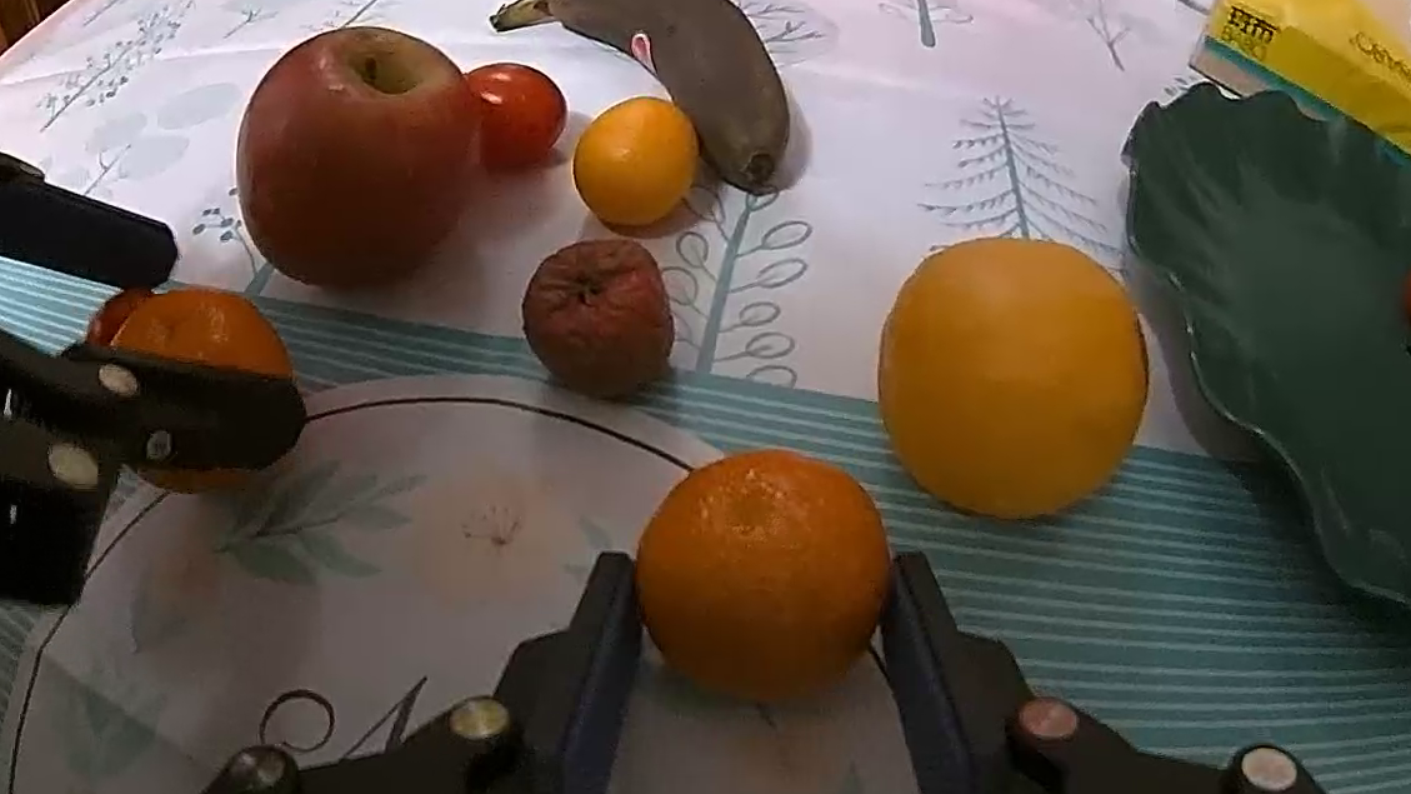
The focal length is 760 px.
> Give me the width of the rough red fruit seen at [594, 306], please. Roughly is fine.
3 cm
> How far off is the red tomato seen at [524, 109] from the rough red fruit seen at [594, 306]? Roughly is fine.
8 cm
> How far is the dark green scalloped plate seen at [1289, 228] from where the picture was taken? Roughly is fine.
22 cm
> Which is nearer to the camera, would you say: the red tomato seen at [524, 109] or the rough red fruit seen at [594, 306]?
the rough red fruit
